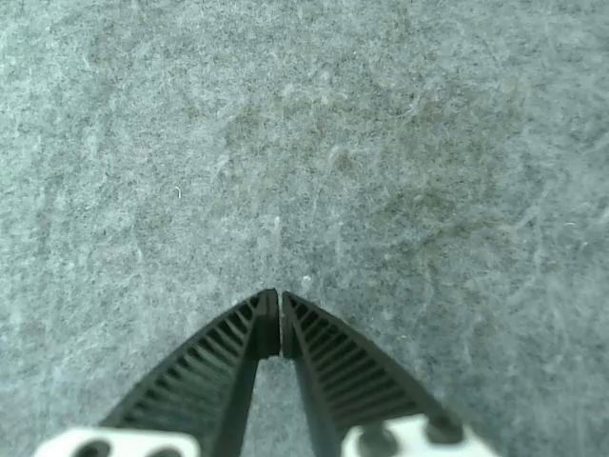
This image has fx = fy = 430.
[request] i need the depth for the surface at 143,358
[reply] 15.4 cm
[request] Is the camera more than 20 cm away from the surface at 184,420? Yes or no?
[reply] no
[request] Depth-wise, which is further back, the surface at 530,425 or the surface at 533,125?
[reply] the surface at 533,125
